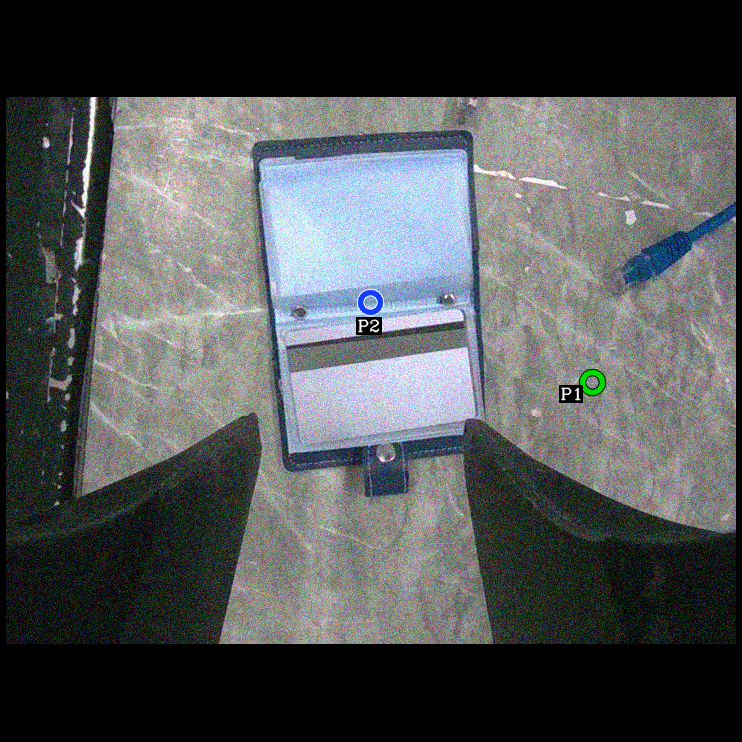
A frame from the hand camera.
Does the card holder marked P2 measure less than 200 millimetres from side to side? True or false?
true

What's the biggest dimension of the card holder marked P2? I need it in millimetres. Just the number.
172

